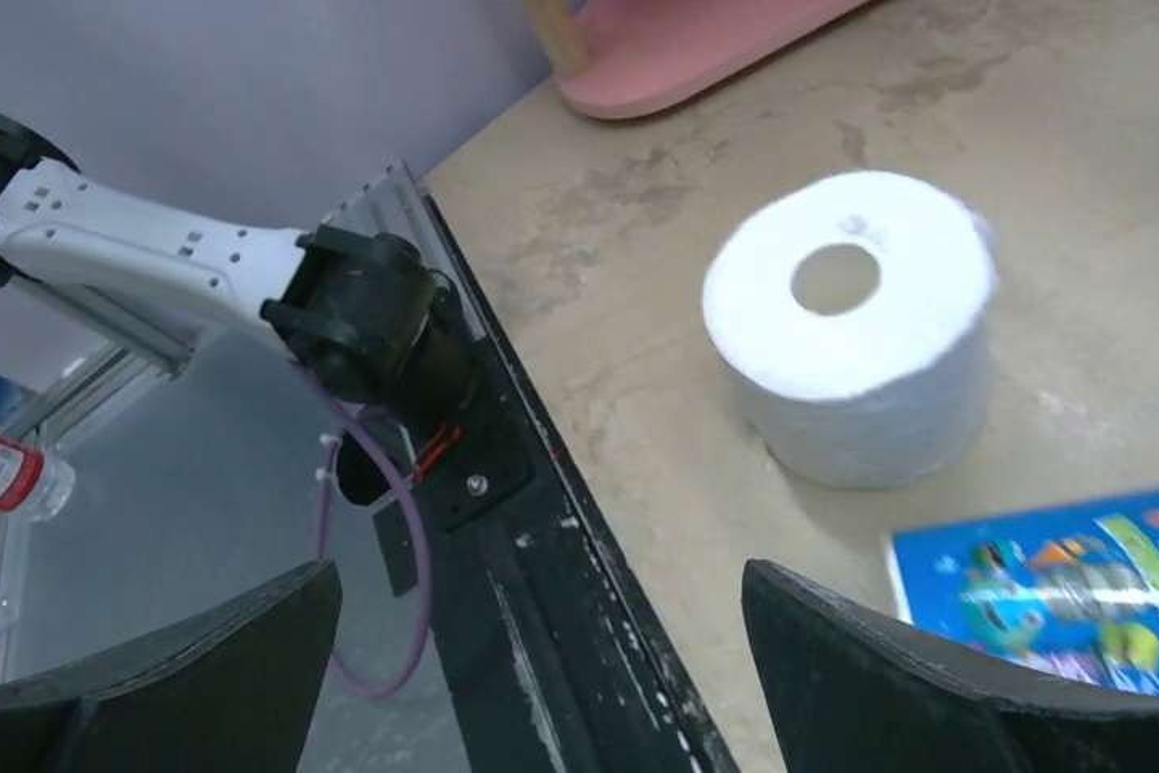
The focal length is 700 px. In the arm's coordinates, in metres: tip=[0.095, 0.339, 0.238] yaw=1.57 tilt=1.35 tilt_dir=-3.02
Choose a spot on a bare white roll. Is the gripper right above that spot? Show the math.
Bare white roll: pixel (865, 379)
Going straight down, the gripper lands at: (775, 717)
Gap right in the picture ≈ 0.075 m
Gap up in the picture ≈ 0.098 m
Picture right, in the arm's axes = (cos(yaw), sin(yaw)) = (cos(1.57), sin(1.57)) = (0.001, 1.000)
Picture up, in the arm's axes = (-sin(yaw), cos(yaw)) = (-1.000, 0.001)
Move = gap right × picture right + gap up × picture up = 0.075 × (0.001, 1.000) + 0.098 × (-1.000, 0.001) = (-0.098, 0.075) m
New position = tip + move = (0.095, 0.339) + (-0.098, 0.075) = (-0.003, 0.414) m
Length of the move = √((-0.098)² + 0.075²) = 0.123 m
Lined up (within 0.02 m)? 0.123 ≥ 0.02, so no
